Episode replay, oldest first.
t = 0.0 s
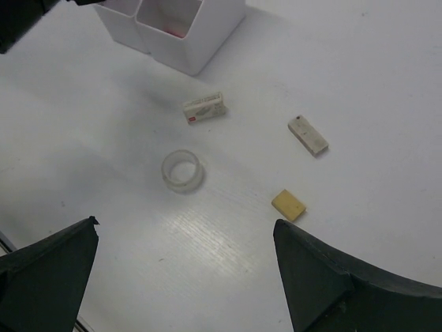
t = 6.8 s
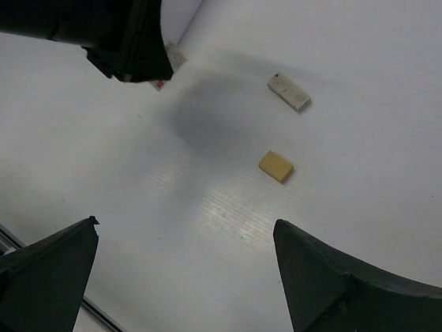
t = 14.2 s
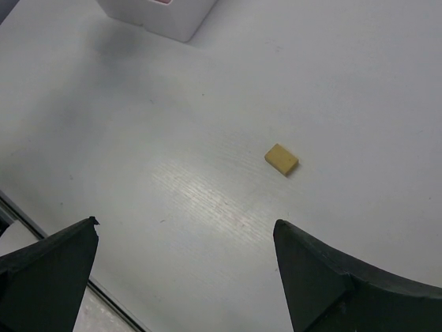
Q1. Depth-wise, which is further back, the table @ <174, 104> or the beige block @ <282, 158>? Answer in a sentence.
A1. The table is further.

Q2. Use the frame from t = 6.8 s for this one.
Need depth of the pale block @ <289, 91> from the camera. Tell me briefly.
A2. Around 0.358 metres.

